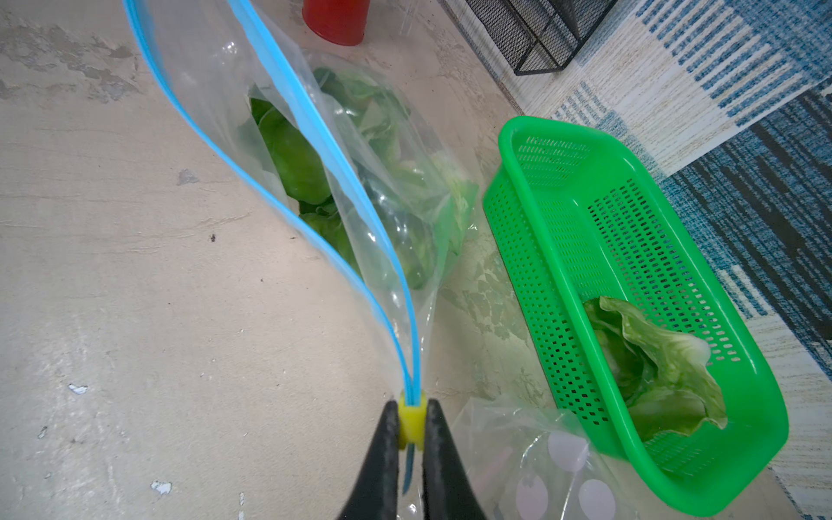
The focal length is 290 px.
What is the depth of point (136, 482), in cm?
18.2
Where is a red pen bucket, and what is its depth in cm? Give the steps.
Location: (336, 18)
Edge pixels: (306, 22), (365, 22)
Size in the image = 365 − 306 = 59 px
Real size ≈ 8.6 cm
Depth = focal length × real size ÷ size in the image = 290 × 8.6 ÷ 59 = 42.3 cm
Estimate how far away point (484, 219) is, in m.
0.40
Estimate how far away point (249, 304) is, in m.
0.25
